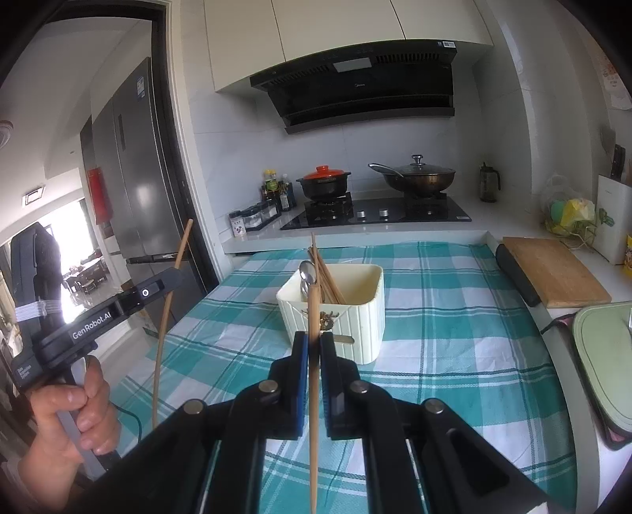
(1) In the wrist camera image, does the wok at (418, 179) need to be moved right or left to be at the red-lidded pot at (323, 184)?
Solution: left
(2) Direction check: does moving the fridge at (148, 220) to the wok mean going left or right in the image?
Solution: right
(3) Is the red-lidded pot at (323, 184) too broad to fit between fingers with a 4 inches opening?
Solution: yes
